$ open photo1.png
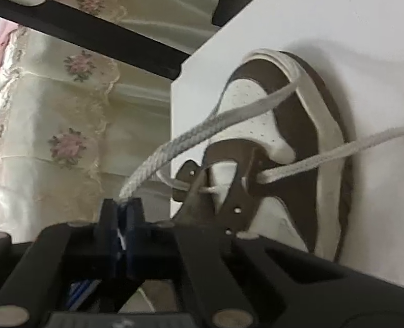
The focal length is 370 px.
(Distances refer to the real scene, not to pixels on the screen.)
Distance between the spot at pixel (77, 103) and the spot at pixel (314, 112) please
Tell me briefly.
Just about 42.4cm.
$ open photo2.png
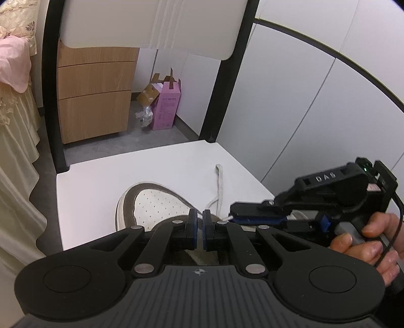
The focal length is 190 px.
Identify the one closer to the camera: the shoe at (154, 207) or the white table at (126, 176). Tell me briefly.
The shoe is closer to the camera.
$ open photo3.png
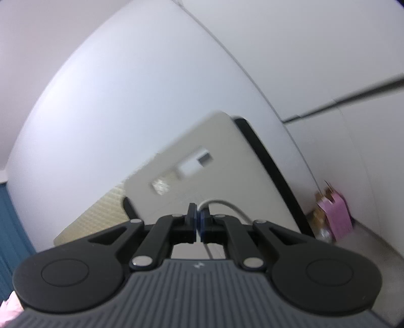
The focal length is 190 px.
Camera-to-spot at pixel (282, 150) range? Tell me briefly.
The camera is 122.9cm from the spot at pixel (282, 150).
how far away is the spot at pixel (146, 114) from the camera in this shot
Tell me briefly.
About 134.8cm.
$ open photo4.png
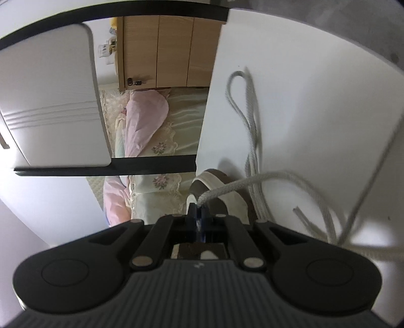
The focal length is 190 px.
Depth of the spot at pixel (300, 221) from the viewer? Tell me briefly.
The camera is 12.4cm from the spot at pixel (300, 221).
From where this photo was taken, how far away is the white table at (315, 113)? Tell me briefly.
Looks like 10.4cm.
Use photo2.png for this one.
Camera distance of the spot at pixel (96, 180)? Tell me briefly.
It's about 25.7cm away.
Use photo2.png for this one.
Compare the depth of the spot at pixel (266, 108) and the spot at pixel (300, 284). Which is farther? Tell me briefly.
The spot at pixel (266, 108) lies farther out.
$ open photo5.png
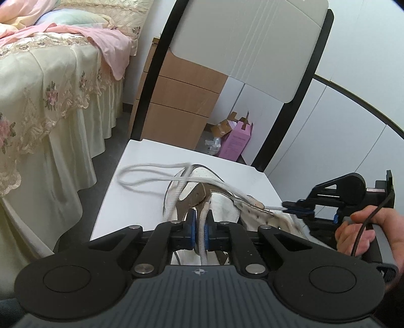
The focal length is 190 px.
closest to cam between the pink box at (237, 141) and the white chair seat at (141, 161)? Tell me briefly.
The white chair seat is closest.
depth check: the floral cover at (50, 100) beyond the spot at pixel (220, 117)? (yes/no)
No.
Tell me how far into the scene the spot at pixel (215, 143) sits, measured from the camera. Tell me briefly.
111.0cm, roughly.
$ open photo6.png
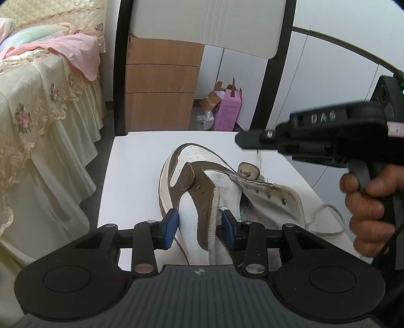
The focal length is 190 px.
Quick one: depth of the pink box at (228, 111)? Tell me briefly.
About 106.7cm.
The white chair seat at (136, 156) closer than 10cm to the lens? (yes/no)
No.
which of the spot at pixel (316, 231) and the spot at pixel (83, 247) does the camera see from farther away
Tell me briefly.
Probably the spot at pixel (316, 231).
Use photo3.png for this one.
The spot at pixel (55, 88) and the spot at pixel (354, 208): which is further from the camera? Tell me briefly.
Looks like the spot at pixel (55, 88).
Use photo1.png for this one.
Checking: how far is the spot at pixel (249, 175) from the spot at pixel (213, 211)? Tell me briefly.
Roughly 3.4cm in a straight line.
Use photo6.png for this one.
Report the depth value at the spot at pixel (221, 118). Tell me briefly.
Around 109.6cm.
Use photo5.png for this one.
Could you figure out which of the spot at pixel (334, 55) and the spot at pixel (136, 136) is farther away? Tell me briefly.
It's the spot at pixel (334, 55).
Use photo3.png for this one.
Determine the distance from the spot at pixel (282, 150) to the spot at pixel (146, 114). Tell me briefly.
Around 102.4cm.
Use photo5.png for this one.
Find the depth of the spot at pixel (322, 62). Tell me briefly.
The camera is 65.4cm from the spot at pixel (322, 62).
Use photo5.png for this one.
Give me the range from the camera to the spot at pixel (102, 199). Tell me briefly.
Close to 68.5cm.
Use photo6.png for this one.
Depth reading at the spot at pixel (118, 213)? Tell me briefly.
About 21.4cm.
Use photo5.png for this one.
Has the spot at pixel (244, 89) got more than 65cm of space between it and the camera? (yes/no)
Yes.
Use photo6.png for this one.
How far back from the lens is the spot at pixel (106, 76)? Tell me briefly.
Depth: 100.9cm.
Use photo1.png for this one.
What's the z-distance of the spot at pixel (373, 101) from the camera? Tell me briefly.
I'd estimate 24.3cm.
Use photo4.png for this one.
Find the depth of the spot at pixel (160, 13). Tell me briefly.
Maybe 17.5cm.
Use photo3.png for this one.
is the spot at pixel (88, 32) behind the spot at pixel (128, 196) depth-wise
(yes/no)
Yes.
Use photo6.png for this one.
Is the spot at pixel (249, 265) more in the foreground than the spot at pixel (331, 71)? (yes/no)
Yes.
